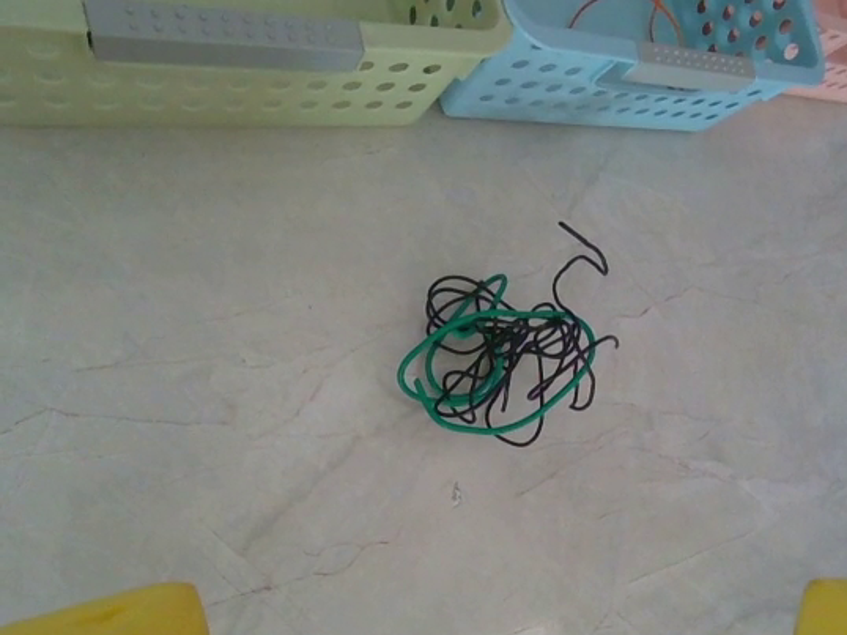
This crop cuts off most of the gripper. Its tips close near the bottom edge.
1. The perforated basket at <320, 66> — how much sideways and how much up or down to line up? In centimeters, please.
left 5.9, up 7.6
2. tcp to the perforated basket at <320, 66> along the approach axis, how far
In centimeters, please. Digits only.
16.5
3. Sideways adjustment for the blue basket at <595, 71>? In centimeters, please.
right 4.6
4. up/down in my cam frame to face the blue basket at <595, 71>
up
5. Would the hand remain short of the blue basket at <595, 71> following a 50 centimetres forward move along its axis? Reply YES or NO.
NO.
